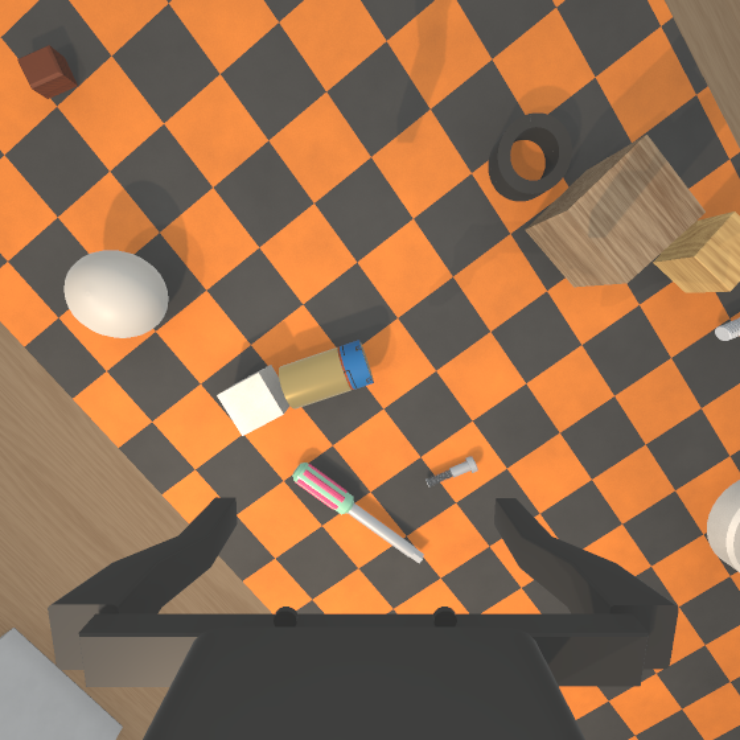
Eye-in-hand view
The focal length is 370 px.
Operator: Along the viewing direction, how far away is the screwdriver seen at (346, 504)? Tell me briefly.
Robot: The screwdriver seen at (346, 504) sits about 28.6 cm away.
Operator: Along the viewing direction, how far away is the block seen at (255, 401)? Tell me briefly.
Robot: The block seen at (255, 401) sits about 25.3 cm away.
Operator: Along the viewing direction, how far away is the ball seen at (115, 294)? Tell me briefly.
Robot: The ball seen at (115, 294) sits about 21.9 cm away.
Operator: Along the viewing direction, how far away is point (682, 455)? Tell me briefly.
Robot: Point (682, 455) sits about 29.9 cm away.
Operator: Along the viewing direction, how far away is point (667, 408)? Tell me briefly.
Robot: Point (667, 408) sits about 29.2 cm away.
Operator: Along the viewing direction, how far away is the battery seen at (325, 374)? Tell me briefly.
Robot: The battery seen at (325, 374) sits about 25.0 cm away.
